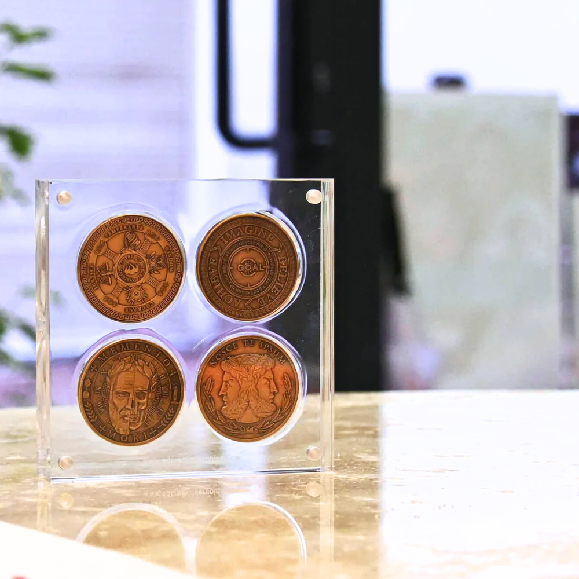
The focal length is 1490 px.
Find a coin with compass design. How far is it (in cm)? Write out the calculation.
Location: (131, 267)
Endpoints: (96, 309), (167, 226)
Size in the image = sqrt((167 - 96)**2 + (309 - 226)**2) = 109 px
Physical size ~ 4.0 cm
Depth = focal length * physical size / size in the image = 1490 * 4.0 / 109 = 54.7 cm
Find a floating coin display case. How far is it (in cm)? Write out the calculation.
Location: (184, 328)
Endpoints: (38, 435), (332, 216)
Size in the image = sqrt((332 - 38)**2 + (435 - 216)**2) = 367 px
Physical size ~ 13.6 cm
Depth = focal length * physical size / size in the image = 1490 * 13.6 / 367 = 55.2 cm
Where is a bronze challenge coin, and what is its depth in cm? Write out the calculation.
Location: (131, 391)
Endpoints: (95, 431), (167, 351)
Size in the image = sqrt((167 - 95)**2 + (431 - 351)**2) = 108 px
Physical size ~ 4.0 cm
Depth = focal length * physical size / size in the image = 1490 * 4.0 / 108 = 55.2 cm
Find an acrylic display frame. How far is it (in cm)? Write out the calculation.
Location: (179, 328)
Endpoints: (38, 383), (332, 268)
Size in the image = sqrt((332 - 38)**2 + (383 - 268)**2) = 316 px
Physical size ~ 11.7 cm
Depth = focal length * physical size / size in the image = 1490 * 11.7 / 316 = 55.2 cm
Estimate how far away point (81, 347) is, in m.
0.549
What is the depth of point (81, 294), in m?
0.550
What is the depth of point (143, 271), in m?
0.553
